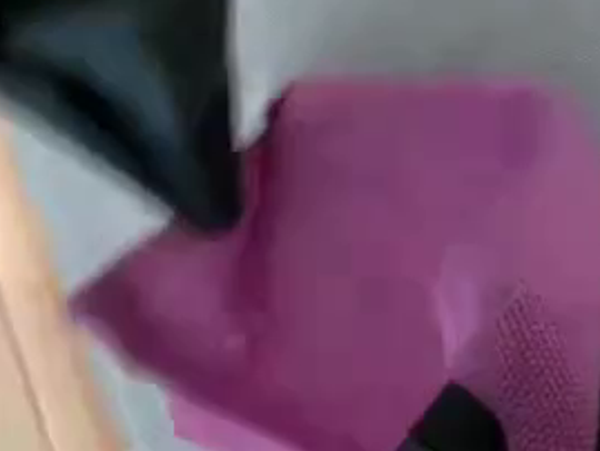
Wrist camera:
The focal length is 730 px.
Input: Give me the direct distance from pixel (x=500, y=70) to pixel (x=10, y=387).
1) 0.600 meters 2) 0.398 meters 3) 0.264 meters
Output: 3
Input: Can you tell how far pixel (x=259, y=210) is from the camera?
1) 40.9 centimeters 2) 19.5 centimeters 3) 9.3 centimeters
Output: 2
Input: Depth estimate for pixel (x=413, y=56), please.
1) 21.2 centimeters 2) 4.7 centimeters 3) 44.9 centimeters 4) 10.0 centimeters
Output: 1
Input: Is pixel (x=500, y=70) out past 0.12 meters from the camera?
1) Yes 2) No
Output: 1
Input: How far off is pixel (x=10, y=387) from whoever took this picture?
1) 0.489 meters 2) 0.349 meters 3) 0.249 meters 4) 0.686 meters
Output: 2
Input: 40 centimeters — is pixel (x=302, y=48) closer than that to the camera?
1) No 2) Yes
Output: 2
